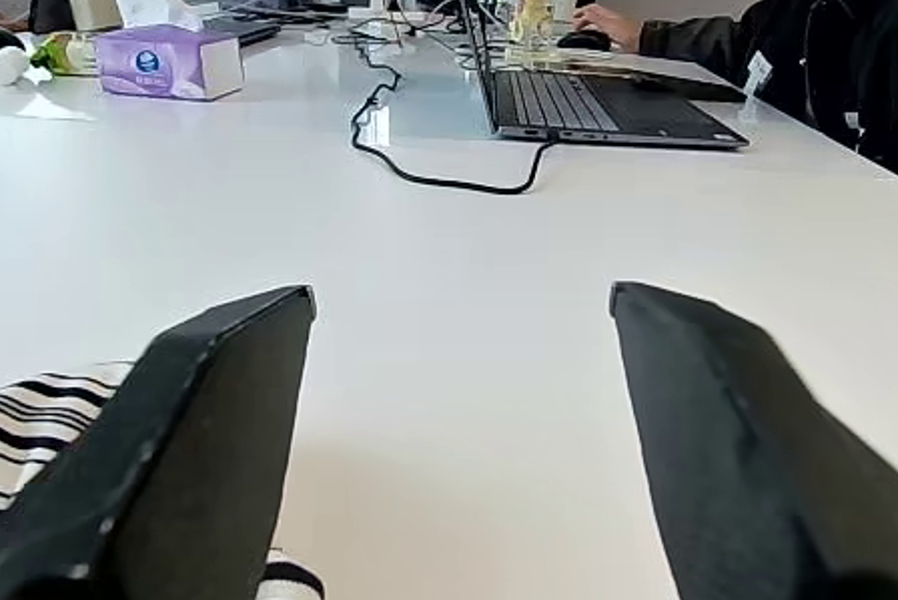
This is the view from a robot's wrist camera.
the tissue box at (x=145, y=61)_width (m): 0.075
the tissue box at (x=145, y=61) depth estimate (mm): 675
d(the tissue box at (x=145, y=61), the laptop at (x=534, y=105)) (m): 0.439
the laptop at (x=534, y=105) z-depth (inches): 28.4
